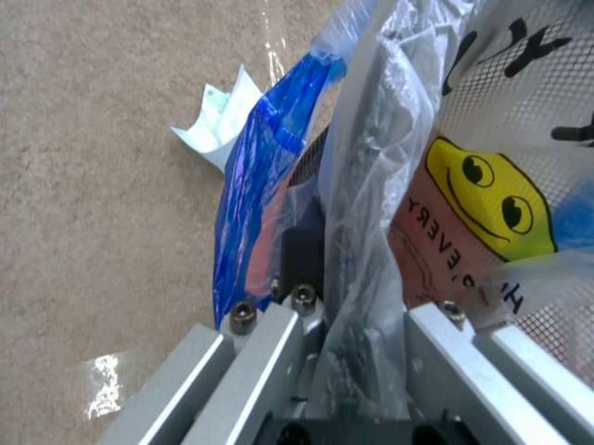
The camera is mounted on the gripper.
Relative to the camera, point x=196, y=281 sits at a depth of 351 mm.
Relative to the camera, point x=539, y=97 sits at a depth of 144 mm.
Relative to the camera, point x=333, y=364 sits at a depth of 93 mm.
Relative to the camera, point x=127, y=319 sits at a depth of 321 mm.
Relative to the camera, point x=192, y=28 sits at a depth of 422 mm.
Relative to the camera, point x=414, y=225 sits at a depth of 232 mm.
